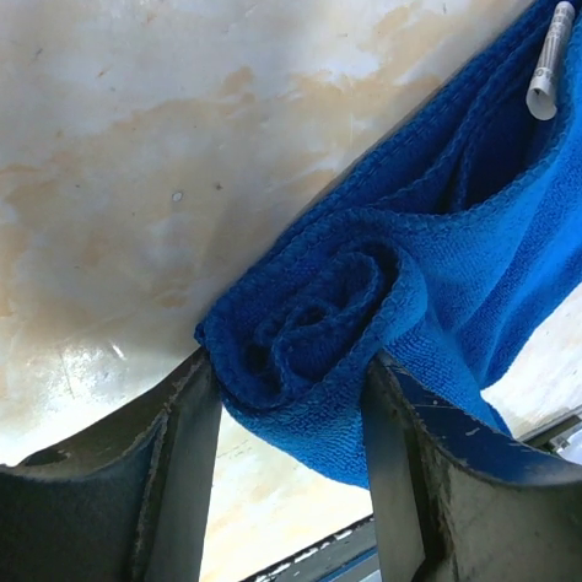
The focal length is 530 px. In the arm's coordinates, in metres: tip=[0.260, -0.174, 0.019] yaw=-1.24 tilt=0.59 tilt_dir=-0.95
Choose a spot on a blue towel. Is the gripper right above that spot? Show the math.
Blue towel: at (422, 268)
Going straight down, the gripper lands at: (288, 356)
Gap right in the picture: about 0.037 m
Gap up in the picture: about 0.022 m
Picture right, in the arm's axes = (cos(yaw), sin(yaw)) = (cos(-1.24), sin(-1.24)) = (0.325, -0.946)
Picture up, in the arm's axes = (-sin(yaw), cos(yaw)) = (0.946, 0.325)
Move = gap right * picture right + gap up * picture up = 0.037 * (0.325, -0.946) + 0.022 * (0.946, 0.325) = (0.033, -0.028) m
Goal = tip + move = (0.260, -0.174) + (0.033, -0.028) = (0.293, -0.202) m
Distance to move = sqrt(0.033^2 + (-0.028)^2) = 0.043 m
Lined up (within 0.02 m)? 0.043 >= 0.02, so no
